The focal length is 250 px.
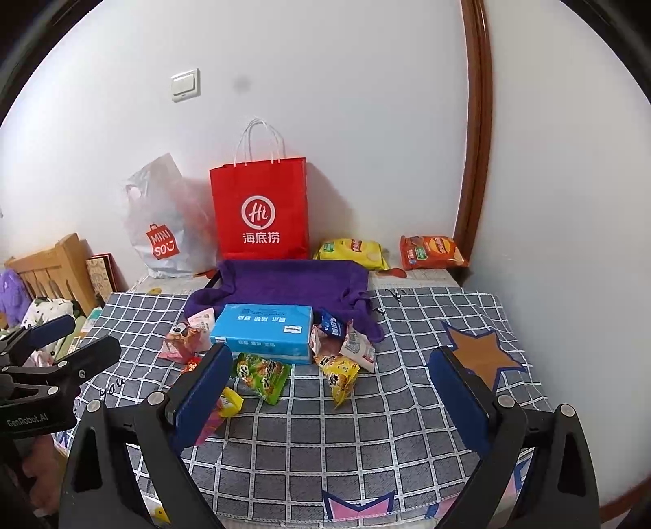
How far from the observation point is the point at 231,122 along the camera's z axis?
524 mm

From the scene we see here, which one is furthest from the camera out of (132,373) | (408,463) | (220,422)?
(132,373)

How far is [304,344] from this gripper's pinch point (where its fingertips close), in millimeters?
228

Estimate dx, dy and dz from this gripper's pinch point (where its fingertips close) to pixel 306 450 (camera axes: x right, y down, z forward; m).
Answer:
(-0.031, 0.173, 0.120)

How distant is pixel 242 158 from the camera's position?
583 millimetres

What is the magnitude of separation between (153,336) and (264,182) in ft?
1.34

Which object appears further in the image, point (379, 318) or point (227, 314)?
point (379, 318)

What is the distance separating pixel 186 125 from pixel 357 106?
459mm

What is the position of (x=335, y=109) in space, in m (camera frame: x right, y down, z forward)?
(0.011, -0.418, 0.528)

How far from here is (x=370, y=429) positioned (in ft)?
0.89

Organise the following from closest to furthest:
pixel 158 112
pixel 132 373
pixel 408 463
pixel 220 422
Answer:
pixel 408 463 < pixel 220 422 < pixel 132 373 < pixel 158 112

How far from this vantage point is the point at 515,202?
466mm

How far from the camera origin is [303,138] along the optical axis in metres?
0.57

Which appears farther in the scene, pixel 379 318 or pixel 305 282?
pixel 305 282

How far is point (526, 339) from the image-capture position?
0.43 meters

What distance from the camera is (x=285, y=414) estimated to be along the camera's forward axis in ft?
0.93

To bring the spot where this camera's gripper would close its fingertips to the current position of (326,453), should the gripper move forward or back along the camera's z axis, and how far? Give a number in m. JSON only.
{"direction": "forward", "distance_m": 0.117}

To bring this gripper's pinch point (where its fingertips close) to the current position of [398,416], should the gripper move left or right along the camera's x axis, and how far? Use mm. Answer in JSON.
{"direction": "right", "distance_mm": 86}

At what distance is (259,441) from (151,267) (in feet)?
1.91

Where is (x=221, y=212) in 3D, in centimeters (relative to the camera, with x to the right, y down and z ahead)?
(-26.9, -15.8, 56.3)

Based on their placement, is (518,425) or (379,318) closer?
(518,425)

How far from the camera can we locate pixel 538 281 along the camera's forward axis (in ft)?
1.34

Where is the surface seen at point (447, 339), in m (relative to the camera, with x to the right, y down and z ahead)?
(0.210, 0.113, 0.409)

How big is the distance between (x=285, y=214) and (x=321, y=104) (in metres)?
0.30

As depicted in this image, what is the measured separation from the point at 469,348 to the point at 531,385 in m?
0.15

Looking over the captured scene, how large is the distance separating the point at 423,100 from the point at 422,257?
0.44 meters

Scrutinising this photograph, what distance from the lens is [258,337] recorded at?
1.146 feet
